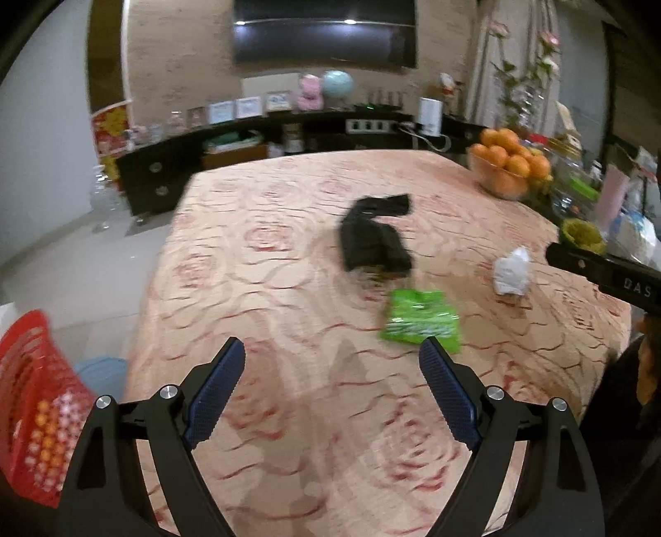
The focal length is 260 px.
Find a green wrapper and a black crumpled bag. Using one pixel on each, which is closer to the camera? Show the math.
Green wrapper: pixel (422, 322), depth ≈ 17.3 cm
Black crumpled bag: pixel (374, 240), depth ≈ 21.7 cm
Depths: 17.3 < 21.7
Closer: green wrapper
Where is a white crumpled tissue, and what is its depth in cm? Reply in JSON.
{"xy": [512, 271], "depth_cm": 21.5}
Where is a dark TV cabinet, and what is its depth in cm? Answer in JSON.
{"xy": [253, 126], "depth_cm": 112.7}
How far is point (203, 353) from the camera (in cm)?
17.5
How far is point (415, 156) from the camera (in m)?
0.604
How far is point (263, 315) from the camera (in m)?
0.208
